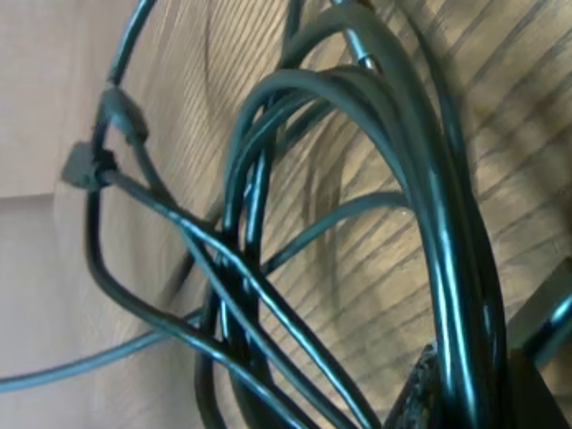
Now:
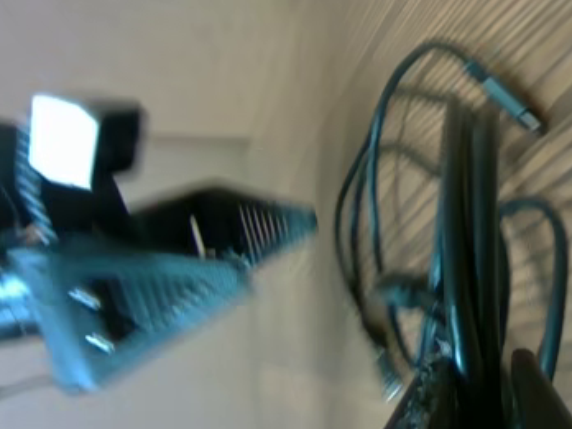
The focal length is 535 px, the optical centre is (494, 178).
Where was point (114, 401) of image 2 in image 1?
out of view
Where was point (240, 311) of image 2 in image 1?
[71, 409]
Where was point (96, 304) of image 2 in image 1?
out of view
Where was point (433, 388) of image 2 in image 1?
on the gripper
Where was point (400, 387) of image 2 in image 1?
hidden
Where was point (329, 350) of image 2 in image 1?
[181, 409]
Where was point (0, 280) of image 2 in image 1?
out of view
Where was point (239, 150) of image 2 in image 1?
[43, 213]
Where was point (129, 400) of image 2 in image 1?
out of view
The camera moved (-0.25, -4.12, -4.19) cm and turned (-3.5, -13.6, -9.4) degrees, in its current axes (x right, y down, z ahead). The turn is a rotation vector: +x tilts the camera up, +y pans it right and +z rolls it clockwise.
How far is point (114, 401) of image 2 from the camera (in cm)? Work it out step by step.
Match in image 1: out of view, so can't triangulate
Depth by eye ≈ 81.2 cm
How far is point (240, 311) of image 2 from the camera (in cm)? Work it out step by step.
Match in image 1: (71, 409)
Lens distortion: too large to triangulate
Depth by eye ≈ 92.4 cm
